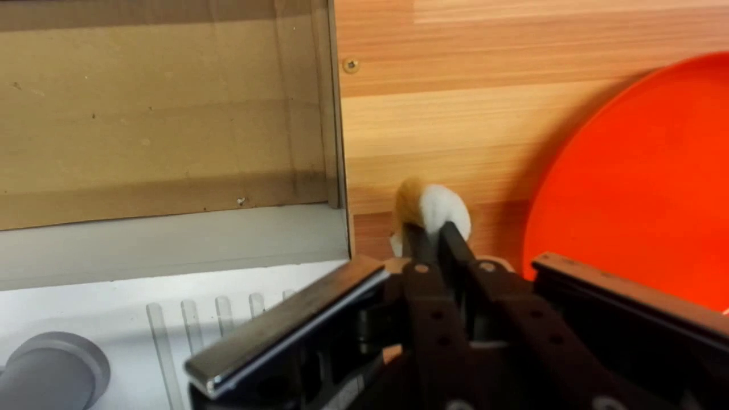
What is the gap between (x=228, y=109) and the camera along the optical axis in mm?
298

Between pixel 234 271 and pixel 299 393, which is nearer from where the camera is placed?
pixel 299 393

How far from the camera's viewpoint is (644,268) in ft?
0.812

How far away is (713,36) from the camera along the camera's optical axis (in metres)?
0.211

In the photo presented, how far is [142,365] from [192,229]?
0.298 ft

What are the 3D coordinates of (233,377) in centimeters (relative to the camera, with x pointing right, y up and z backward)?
(-2.6, -3.4, -8.3)

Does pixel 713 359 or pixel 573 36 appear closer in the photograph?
pixel 713 359

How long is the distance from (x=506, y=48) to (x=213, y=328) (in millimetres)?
220

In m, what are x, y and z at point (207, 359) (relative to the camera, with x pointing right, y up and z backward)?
(-0.033, -0.032, -0.088)

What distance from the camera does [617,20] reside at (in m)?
0.204

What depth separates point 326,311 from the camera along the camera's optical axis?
0.341 ft

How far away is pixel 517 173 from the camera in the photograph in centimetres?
22.6

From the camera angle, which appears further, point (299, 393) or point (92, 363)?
point (92, 363)

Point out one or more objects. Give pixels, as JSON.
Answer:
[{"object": "plush toy", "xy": [444, 206]}]

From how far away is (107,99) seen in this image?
28.9 centimetres

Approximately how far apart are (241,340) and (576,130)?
0.197 m

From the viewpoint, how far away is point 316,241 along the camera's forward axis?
263 millimetres

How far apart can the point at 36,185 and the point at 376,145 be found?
26.3cm
